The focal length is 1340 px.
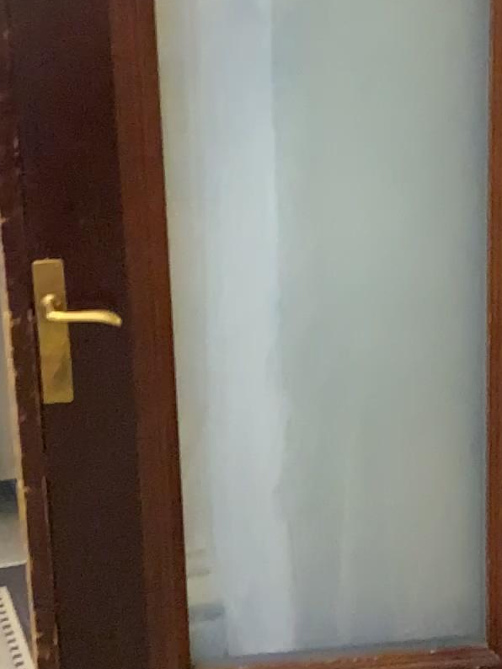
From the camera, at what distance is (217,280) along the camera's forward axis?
8.89ft

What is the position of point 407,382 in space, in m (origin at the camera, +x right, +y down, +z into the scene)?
(0.29, 0.09, 2.49)

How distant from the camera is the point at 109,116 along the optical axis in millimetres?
2069

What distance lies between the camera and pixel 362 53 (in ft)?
7.62

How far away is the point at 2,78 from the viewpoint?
6.70 feet

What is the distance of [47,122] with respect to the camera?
81.4 inches

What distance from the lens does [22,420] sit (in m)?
2.17

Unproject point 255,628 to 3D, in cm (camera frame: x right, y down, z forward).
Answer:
(1, 60, 274)

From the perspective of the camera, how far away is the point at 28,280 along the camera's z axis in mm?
2107

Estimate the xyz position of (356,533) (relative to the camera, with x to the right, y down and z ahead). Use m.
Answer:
(0.20, 0.38, 2.56)

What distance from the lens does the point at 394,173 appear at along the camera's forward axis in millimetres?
2386

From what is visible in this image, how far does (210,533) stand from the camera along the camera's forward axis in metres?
2.81
